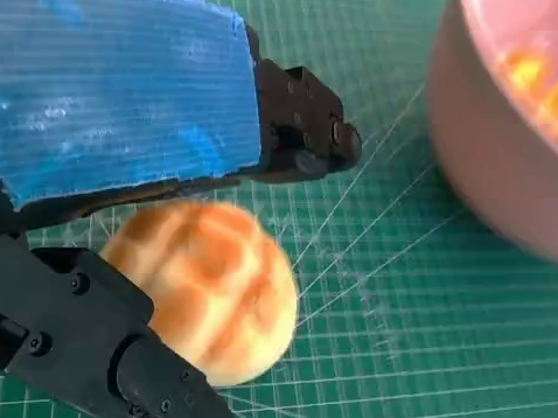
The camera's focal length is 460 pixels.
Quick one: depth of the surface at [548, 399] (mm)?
~213 millimeters
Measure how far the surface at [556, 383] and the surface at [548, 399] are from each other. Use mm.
~10 millimeters
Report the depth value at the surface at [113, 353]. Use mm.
~81 millimeters
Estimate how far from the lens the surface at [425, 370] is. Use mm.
~206 millimeters
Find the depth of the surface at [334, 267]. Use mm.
~222 millimeters
